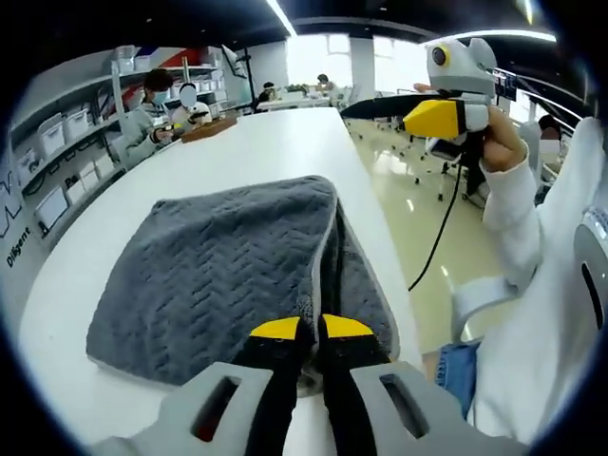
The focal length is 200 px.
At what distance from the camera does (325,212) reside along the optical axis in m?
0.267

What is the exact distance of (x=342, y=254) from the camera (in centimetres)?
22.2

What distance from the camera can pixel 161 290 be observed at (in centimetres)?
18.6

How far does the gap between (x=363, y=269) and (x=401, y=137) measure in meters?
4.138

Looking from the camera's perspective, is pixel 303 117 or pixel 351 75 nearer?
pixel 303 117

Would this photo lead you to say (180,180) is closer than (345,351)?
No

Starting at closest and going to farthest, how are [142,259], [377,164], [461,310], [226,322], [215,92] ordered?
1. [226,322]
2. [142,259]
3. [461,310]
4. [377,164]
5. [215,92]

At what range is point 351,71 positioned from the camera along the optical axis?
4.254 m

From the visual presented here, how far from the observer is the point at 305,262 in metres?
0.210

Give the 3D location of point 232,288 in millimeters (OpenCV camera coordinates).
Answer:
(-77, 62, 190)

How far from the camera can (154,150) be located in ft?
3.088

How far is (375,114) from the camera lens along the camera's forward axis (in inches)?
7.95

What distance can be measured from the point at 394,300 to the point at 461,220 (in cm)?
180.2

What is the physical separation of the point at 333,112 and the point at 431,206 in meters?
1.213

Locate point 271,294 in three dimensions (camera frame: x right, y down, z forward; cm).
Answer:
(-3.5, 6.4, 18.3)

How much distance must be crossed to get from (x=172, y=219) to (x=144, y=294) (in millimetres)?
144

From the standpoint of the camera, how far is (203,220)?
0.259m
